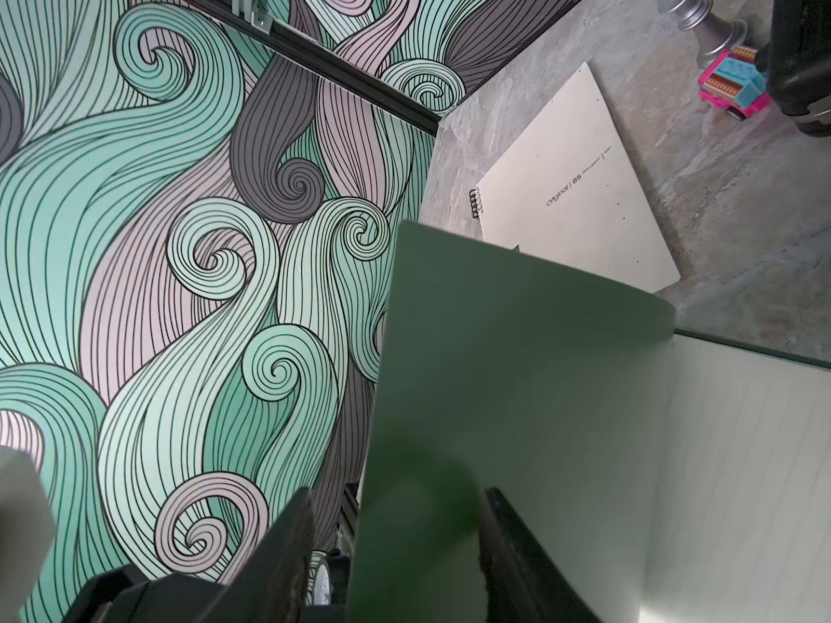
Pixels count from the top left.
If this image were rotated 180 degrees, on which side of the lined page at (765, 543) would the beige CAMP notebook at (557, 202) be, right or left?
right
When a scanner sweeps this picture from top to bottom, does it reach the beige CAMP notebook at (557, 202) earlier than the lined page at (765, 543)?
yes
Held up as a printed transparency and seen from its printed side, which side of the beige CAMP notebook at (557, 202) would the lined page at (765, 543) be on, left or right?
right
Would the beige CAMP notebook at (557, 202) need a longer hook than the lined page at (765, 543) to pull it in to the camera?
yes
